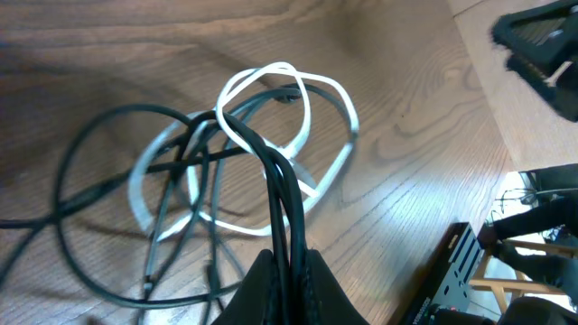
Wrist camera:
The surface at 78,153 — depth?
approx. 8.0 inches
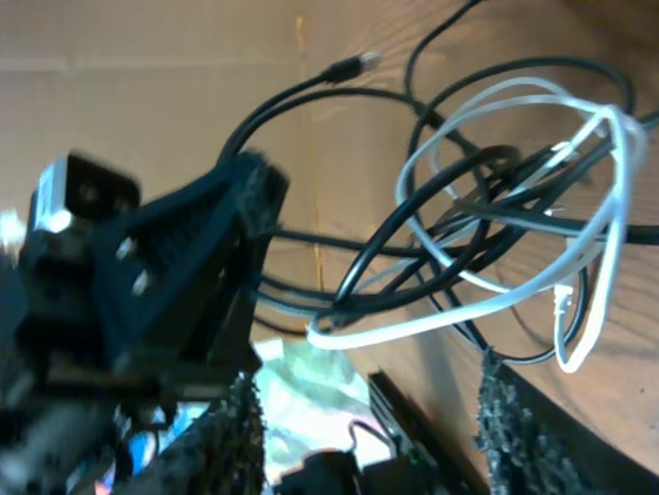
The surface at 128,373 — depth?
approx. 6.1 inches
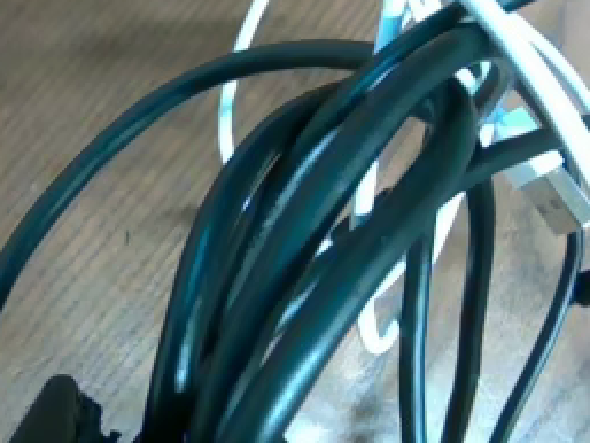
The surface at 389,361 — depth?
approx. 10.1 inches
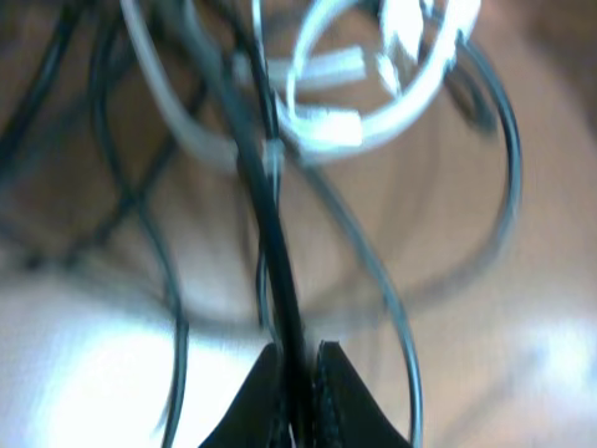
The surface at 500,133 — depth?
approx. 8.4 inches
